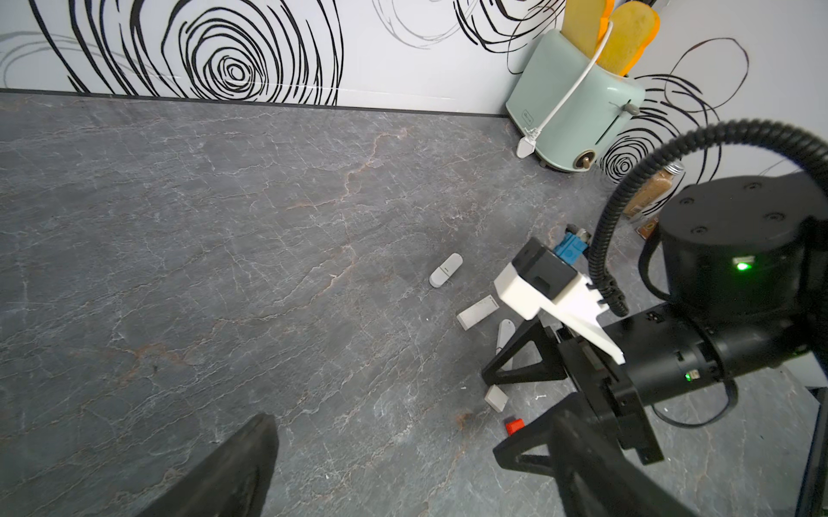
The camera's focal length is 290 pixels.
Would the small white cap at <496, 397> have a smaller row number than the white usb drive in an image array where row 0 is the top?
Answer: No.
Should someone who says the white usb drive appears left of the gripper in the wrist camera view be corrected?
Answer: Yes.
